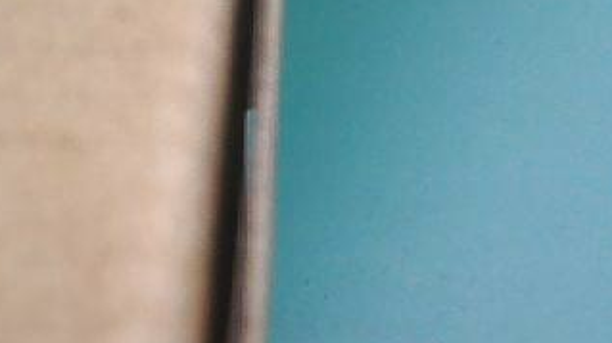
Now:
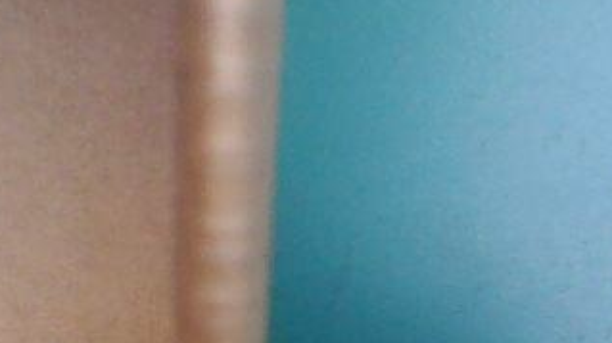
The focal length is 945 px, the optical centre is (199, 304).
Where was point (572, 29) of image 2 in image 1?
[520, 234]
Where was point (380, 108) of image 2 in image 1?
[354, 252]
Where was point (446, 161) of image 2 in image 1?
[399, 311]
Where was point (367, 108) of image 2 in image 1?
[343, 249]
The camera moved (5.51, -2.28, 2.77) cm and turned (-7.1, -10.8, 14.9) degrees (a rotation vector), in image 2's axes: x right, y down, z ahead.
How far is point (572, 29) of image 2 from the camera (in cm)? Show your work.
Same point in image 1: (520, 234)
Lens distortion: small
Without the rotation = (520, 234) rotated by (7.1, 10.8, -14.9) degrees = (694, -11)
Parallax in x = 694 − 572 = 122 px
Pixels from centre = 694 − 199 = 495 px
Depth = (focal length × move right − pixels from centre × move ahead) ÷ parallax = (945 × 5.51 − 495 × 2.77) ÷ 122 = (5206.95 − 1371.15) ÷ 122 = 3835.8 ÷ 122 = 31.4 cm
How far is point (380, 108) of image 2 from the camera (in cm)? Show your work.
Same point in image 1: (354, 252)
Lens distortion: small
Without the rotation = (354, 252) rotated by (7.1, 10.8, -14.9) degrees = (512, 63)
Parallax in x = 512 − 380 = 132 px
Pixels from centre = 512 − 199 = 313 px
Depth = (focal length × move right − pixels from centre × move ahead) ÷ parallax = (945 × 5.51 − 313 × 2.77) ÷ 132 = (5206.95 − 867.01) ÷ 132 = 4339.94 ÷ 132 = 32.9 cm
